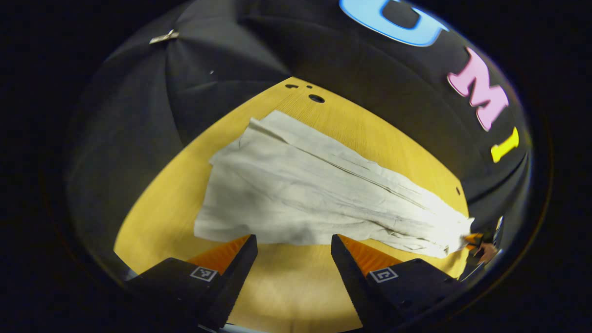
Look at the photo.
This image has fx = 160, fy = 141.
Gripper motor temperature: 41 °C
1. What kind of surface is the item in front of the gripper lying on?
It is lying on a yellowish, wood-like tabletop.
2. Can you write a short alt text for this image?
A wrist-camera view of a crumpled pale cloth spread out in front of two gripper fingers.
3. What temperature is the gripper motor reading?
41 °C
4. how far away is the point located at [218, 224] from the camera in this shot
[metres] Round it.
0.15 m
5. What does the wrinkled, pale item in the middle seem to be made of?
Thin woven fabric
